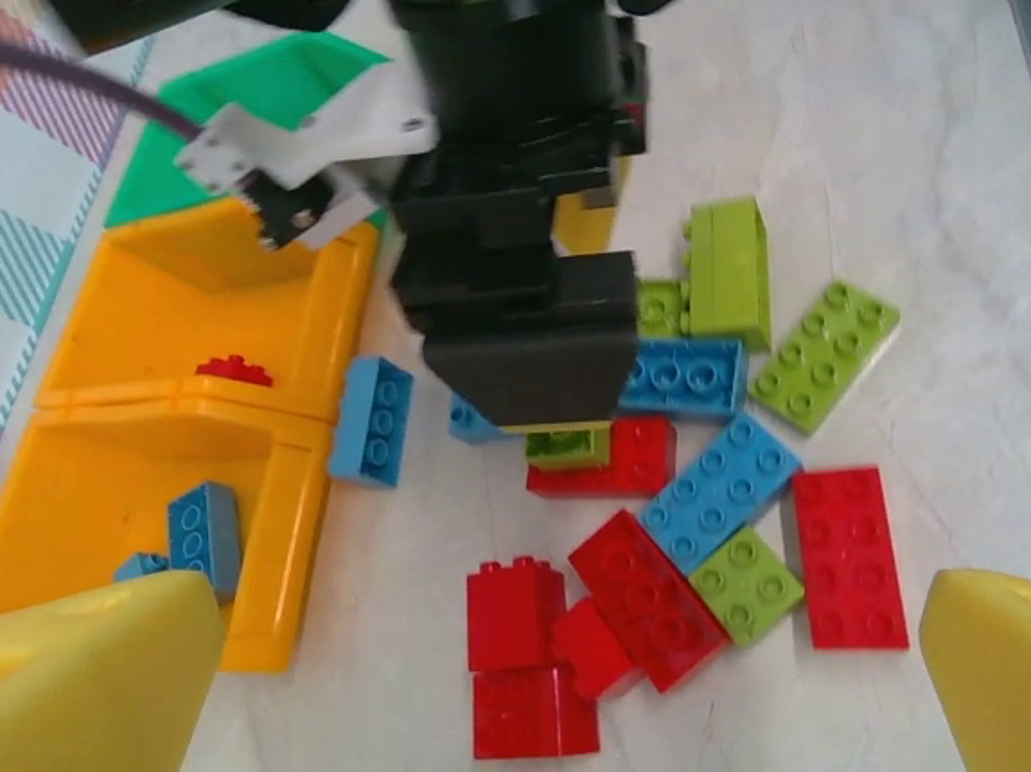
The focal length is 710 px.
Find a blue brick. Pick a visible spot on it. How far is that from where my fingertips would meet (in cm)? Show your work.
Where the fingertips would meet: pixel (570, 610), depth ≈ 9.3 cm
Blue brick: pixel (372, 419), depth ≈ 35.8 cm
Forward = object depth − fingertip depth = 35.8 − 9.3 = 26.5 cm
Right of the fingertips ≈ -9.8 cm
Down from the fingertips ≈ 0.3 cm
Total distance = √(forward² + right² + down²) = √(26.5² + (-9.8)² + 0.3²) = 28.3 cm
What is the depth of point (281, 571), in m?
0.334
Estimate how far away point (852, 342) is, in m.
0.290
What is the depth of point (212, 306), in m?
0.489
